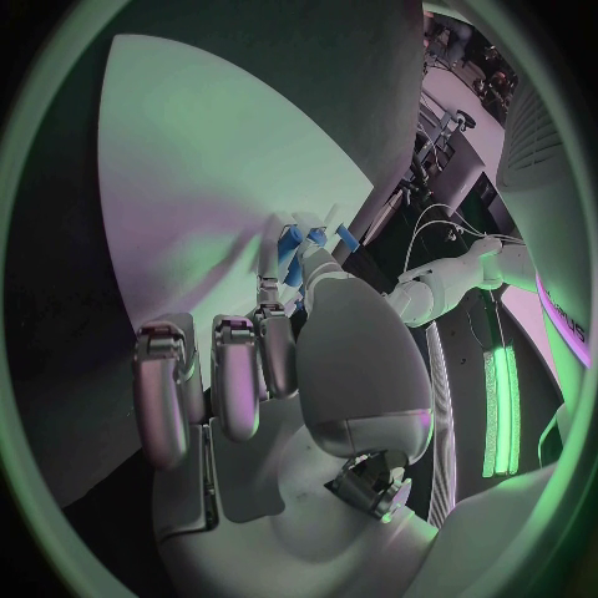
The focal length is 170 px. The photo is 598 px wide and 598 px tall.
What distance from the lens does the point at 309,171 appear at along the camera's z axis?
12.1cm

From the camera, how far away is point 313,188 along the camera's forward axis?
0.142 m

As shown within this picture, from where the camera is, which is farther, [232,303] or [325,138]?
[232,303]

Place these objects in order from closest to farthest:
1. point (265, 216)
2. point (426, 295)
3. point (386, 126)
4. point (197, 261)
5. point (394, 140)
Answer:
1. point (197, 261)
2. point (265, 216)
3. point (386, 126)
4. point (394, 140)
5. point (426, 295)

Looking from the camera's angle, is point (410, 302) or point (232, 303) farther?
point (410, 302)

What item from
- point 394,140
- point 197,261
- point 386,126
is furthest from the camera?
point 394,140

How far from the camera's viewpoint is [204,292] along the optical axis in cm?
12.0

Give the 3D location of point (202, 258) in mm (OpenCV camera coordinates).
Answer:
(-59, -20, 97)

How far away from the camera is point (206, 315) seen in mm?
141

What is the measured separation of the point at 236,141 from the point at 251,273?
10.3 cm

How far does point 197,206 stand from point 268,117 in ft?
0.169

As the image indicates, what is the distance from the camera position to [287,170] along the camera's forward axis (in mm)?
103

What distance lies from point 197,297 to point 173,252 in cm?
4.4

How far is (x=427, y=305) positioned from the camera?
0.299m

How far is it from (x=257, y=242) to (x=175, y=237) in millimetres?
70

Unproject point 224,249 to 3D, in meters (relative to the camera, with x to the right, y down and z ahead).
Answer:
(-0.048, -0.027, 0.109)

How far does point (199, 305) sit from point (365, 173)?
261mm

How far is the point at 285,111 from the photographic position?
0.070 m

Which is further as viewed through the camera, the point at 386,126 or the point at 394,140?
the point at 394,140

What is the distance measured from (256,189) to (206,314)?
0.097 metres

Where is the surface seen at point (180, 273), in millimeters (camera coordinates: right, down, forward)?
(-70, -12, 89)

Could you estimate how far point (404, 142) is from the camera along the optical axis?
0.849 feet

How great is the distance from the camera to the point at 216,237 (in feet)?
0.315
